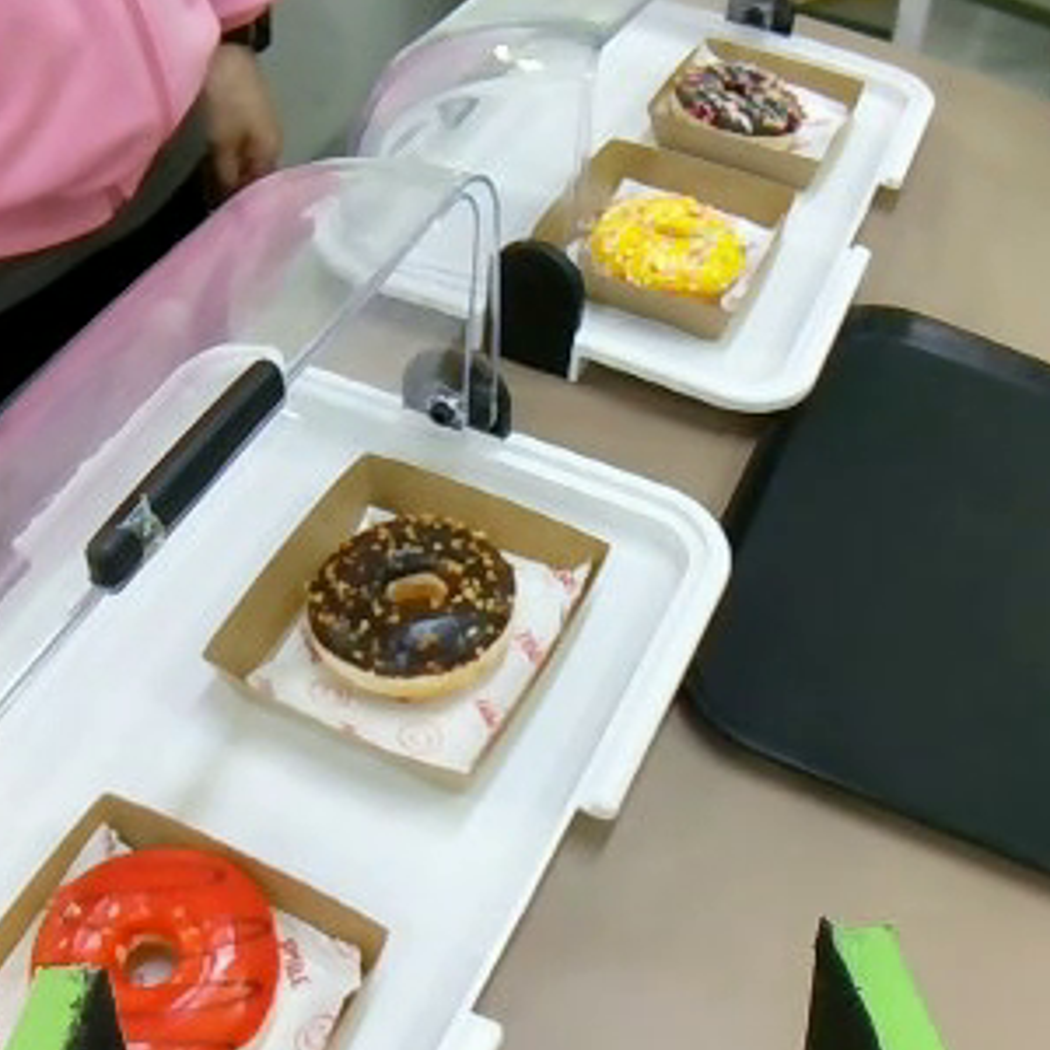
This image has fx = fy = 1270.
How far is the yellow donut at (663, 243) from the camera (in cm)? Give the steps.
Actual size ≈ 9.2 cm
Edges: (592, 227), (743, 258)
Size in the image = √((743 − 592)² + (258 − 227)²) = 154 px
Depth = focal length × actual size ÷ size in the image = 1270 × 9.2 ÷ 154 = 75.9 cm
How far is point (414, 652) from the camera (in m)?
0.534
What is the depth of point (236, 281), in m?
0.448
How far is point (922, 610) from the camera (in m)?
0.588
